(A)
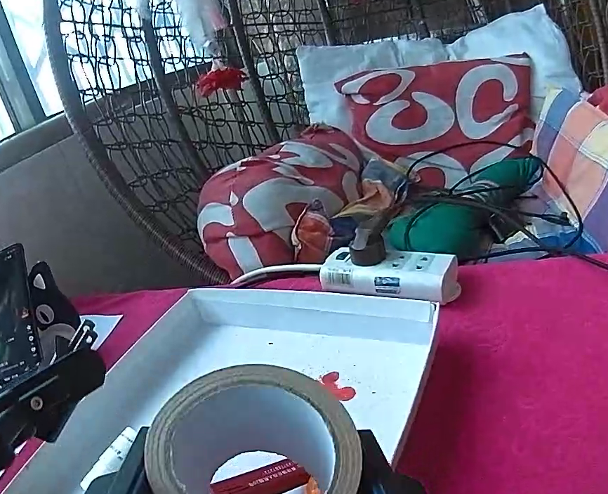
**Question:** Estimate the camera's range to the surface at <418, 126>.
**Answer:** approx. 747 mm

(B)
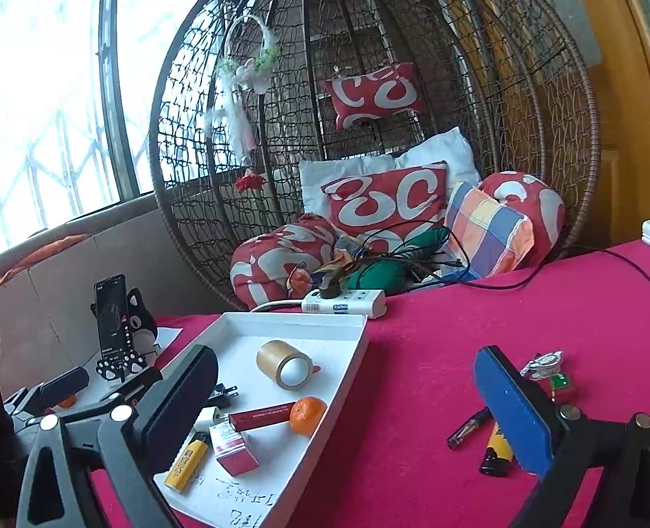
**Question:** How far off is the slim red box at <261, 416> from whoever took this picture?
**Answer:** approx. 272 mm

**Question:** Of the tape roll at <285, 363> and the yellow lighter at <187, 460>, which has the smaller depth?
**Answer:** the yellow lighter

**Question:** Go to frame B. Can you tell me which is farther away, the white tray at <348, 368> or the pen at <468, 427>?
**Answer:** the white tray

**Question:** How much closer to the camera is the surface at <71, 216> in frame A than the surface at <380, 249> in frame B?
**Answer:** 162 mm

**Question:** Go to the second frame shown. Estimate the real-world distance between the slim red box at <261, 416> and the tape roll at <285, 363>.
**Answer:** approx. 72 mm

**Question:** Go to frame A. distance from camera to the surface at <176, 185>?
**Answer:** approx. 638 mm

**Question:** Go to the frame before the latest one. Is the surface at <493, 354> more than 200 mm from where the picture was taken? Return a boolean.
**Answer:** true

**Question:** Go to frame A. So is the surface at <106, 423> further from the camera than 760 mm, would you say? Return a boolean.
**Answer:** false

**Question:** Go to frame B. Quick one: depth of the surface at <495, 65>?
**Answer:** approx. 705 mm

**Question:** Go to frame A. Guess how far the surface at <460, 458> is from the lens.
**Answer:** approx. 229 mm

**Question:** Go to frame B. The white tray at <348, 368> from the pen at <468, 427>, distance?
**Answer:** approx. 136 mm

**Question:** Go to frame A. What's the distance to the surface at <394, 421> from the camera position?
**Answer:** approx. 269 mm

